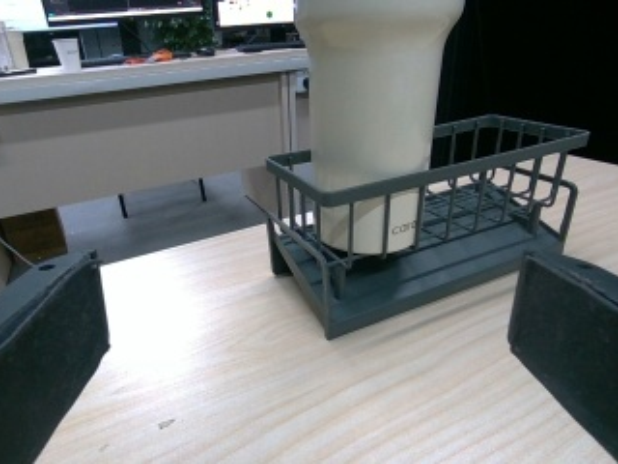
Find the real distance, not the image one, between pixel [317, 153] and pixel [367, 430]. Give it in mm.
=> 164 millimeters.
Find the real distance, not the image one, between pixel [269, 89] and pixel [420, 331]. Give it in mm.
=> 1408 millimeters.
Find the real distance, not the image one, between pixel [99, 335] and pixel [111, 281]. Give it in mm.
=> 291 millimeters.
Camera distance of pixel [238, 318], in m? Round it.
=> 0.31 meters.
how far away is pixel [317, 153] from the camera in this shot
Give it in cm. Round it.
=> 27 centimeters.
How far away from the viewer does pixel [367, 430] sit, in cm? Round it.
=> 22 centimeters.
